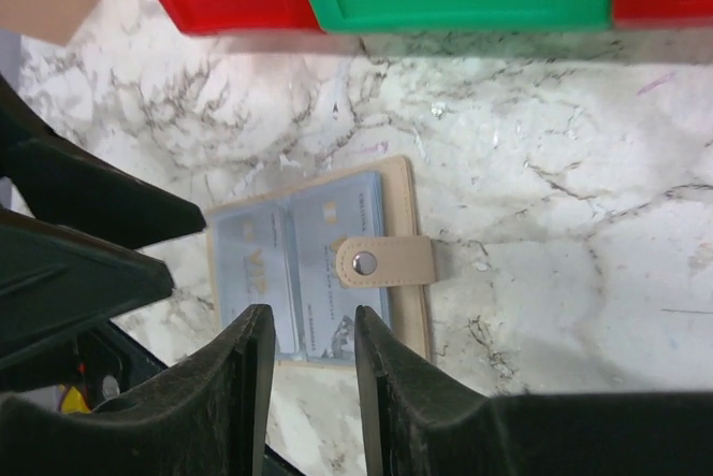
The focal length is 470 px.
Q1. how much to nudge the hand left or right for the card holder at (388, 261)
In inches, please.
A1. The left/right displacement of the card holder at (388, 261) relative to the tool tip is 1.2in right.

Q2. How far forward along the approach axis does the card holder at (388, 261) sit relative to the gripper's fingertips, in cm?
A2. In the pointing direction, the distance still to close between the jaws and the card holder at (388, 261) is 4.3cm.

